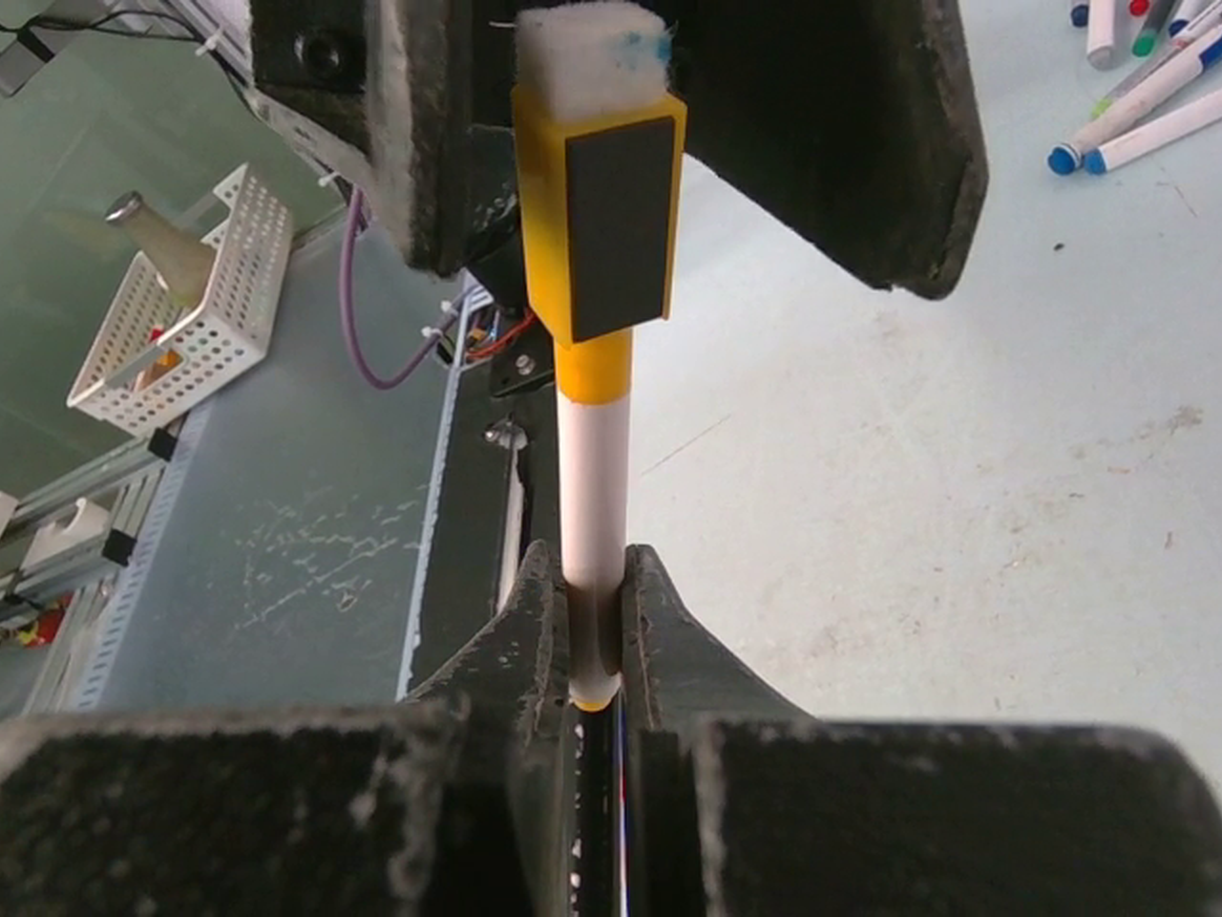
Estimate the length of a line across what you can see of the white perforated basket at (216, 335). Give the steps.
True size ≈ 32.7 cm
Edges: (139, 434), (258, 179)
Apparent size = sqrt((258 - 139)^2 + (434 - 179)^2) = 281 px
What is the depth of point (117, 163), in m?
1.392
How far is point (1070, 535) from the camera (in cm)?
33.1
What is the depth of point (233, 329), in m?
0.811
